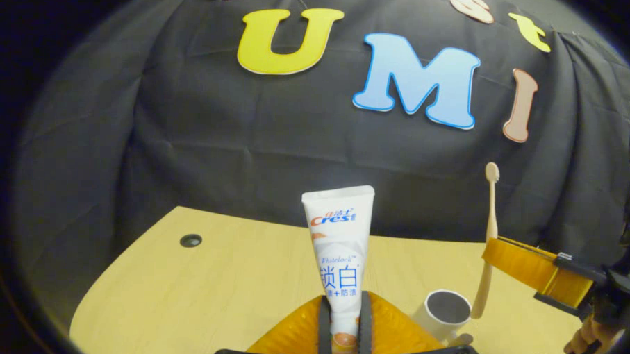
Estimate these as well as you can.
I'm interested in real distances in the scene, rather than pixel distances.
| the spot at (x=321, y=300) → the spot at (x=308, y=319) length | 0.8 inches |
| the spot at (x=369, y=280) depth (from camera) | 16.9 inches |
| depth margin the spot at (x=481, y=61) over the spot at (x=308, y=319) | 17.6 inches |
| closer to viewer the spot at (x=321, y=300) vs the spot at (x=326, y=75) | the spot at (x=321, y=300) |
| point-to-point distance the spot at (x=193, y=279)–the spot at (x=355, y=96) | 28.5 inches |
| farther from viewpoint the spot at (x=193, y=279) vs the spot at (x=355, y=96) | the spot at (x=355, y=96) |
